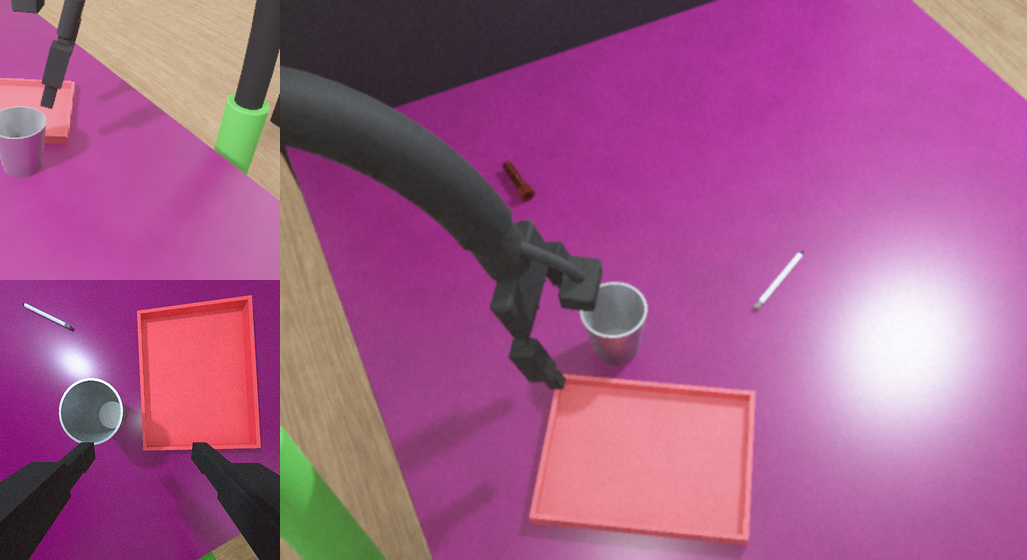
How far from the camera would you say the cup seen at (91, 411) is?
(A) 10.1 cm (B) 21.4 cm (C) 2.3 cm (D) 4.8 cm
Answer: (B) 21.4 cm
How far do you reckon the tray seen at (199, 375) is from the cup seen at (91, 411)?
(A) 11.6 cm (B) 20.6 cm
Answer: (B) 20.6 cm
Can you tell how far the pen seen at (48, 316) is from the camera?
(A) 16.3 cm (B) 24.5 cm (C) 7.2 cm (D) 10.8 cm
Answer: (B) 24.5 cm
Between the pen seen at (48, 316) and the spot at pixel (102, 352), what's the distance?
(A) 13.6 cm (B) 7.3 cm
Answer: (A) 13.6 cm
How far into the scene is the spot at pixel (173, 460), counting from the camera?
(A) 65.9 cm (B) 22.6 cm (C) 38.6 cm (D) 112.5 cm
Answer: (B) 22.6 cm
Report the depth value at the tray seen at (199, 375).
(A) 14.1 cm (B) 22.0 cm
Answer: (B) 22.0 cm
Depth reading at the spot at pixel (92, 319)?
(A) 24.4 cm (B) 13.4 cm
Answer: (A) 24.4 cm
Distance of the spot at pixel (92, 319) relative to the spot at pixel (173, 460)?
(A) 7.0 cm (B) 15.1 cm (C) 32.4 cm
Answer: (C) 32.4 cm
